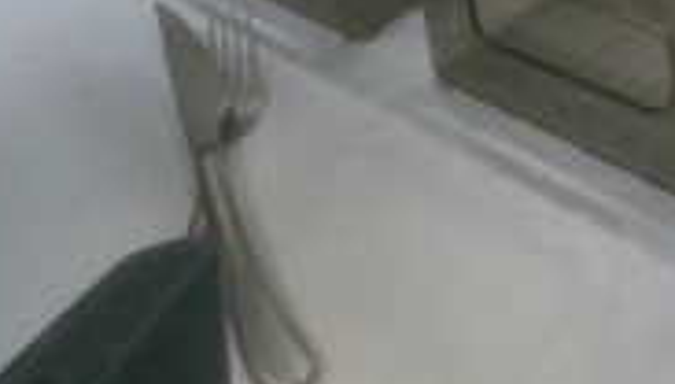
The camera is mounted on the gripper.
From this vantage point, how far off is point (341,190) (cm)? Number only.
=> 29.3
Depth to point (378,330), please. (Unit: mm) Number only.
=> 240
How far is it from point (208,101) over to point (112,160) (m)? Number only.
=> 0.045
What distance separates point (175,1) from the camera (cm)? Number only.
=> 43.1
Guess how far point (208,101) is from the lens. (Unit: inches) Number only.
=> 13.6
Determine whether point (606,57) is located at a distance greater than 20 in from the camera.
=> no
